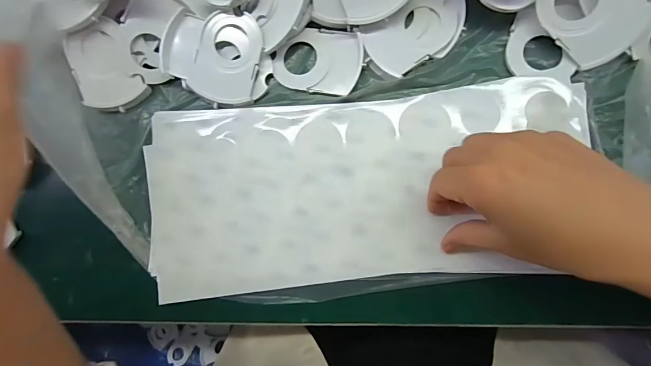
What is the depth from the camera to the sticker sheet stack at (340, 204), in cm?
28.0
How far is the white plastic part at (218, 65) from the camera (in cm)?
29.8
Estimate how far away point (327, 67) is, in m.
0.29
